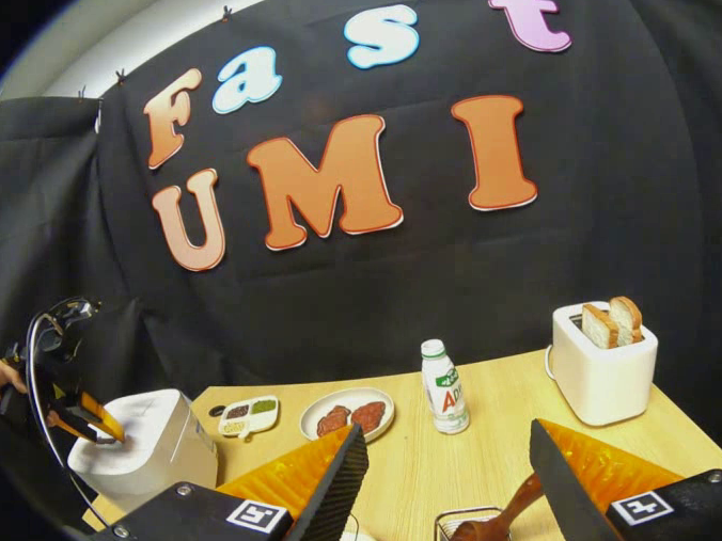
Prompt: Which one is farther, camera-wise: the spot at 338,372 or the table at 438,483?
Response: the spot at 338,372

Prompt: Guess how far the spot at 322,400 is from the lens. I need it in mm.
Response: 705 mm

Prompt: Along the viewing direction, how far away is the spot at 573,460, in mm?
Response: 84 mm

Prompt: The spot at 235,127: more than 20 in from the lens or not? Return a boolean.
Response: true

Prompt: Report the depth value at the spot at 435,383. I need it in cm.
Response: 49.8 cm

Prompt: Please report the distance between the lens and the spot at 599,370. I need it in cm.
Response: 35.9 cm

